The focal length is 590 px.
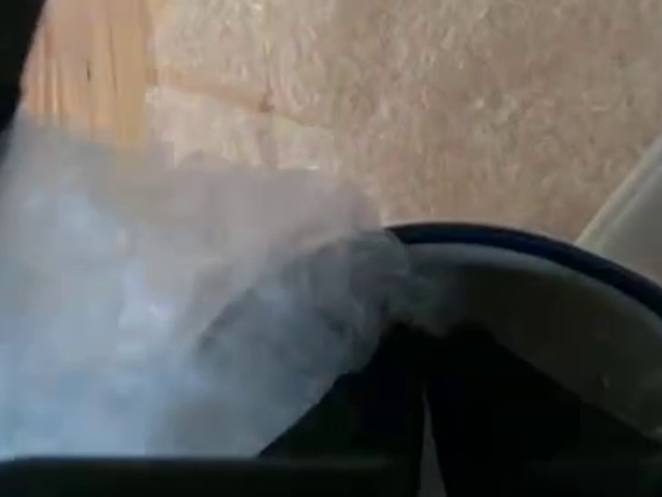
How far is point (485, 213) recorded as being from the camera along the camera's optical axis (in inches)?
6.44

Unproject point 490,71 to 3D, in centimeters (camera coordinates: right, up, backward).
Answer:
(4.4, 4.9, -16.0)

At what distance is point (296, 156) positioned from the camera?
186 millimetres

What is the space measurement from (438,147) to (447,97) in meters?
0.01

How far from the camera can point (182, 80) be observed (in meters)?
0.20

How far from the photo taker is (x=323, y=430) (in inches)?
2.45

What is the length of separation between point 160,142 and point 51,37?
0.06 metres

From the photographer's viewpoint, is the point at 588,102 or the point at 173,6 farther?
the point at 173,6

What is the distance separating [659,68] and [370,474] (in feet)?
0.48

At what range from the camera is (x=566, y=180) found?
154 mm

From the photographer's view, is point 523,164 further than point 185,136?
No

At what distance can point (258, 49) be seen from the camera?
0.19 m

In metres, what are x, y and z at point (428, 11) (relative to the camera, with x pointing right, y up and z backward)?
(0.028, 0.068, -0.166)

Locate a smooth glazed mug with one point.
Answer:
(593, 302)

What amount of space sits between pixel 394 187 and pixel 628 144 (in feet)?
0.21

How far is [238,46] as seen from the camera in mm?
192

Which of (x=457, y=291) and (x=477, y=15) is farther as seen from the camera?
(x=477, y=15)

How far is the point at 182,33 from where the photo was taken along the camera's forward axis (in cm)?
20.0
